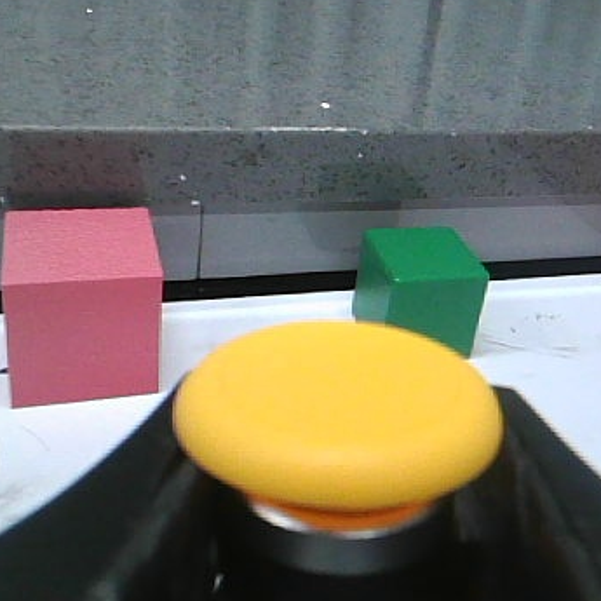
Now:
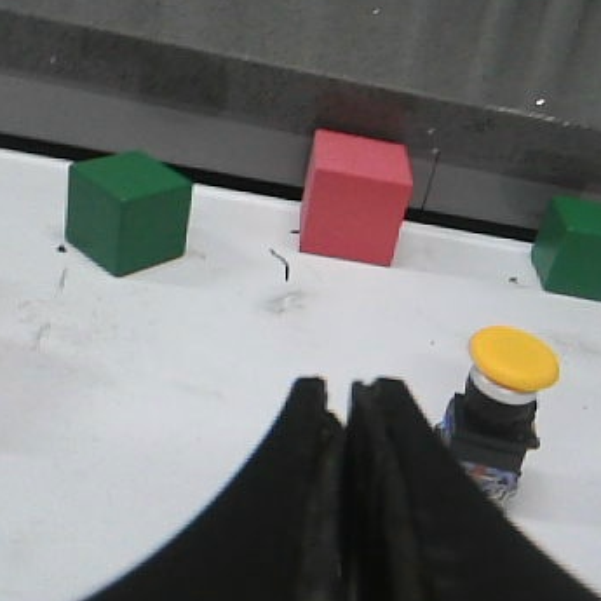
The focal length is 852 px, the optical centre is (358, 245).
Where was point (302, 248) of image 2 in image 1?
[16, 401]
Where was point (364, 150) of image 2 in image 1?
[84, 231]
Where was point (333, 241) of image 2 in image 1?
[60, 381]
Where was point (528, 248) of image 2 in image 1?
[348, 300]
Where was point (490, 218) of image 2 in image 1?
[291, 270]
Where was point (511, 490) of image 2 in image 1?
out of view
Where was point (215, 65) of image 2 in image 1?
out of view
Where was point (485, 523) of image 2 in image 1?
on the gripper
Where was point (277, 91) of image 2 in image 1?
out of view
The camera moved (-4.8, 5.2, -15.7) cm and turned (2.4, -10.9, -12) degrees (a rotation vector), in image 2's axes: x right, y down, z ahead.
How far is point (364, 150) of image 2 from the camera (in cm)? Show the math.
In image 1: (84, 231)
Lens distortion: small
With the camera's turn undone = (84, 231) rotated by (-2.4, 10.9, 12) degrees = (258, 229)
Parallax in x = 258 − 364 = -106 px
Pixels from centre = 258 − 358 = -100 px
Depth = (focal length × move right − pixels from centre × move ahead) ÷ parallax = (852 × (-4.8) − (-100) × (-15.7)) ÷ (-106) = (-4089.6 − 1570) ÷ (-106) = -5659.6 ÷ (-106) = 53.4 cm
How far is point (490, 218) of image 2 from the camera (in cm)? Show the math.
In image 1: (291, 270)
Lens distortion: small
With the camera's turn undone = (291, 270) rotated by (-2.4, 10.9, 12) degrees = (445, 308)
Parallax in y = 308 − 218 = 90 px
Pixels from centre = 308 − 245 = 63 px
Depth = (focal length × move down − pixels from centre × move ahead) ÷ parallax = (852 × 5.2 − 63 × (-15.7)) ÷ 90 = (4430.4 − (-989.1)) ÷ 90 = 5419.5 ÷ 90 = 60.2 cm
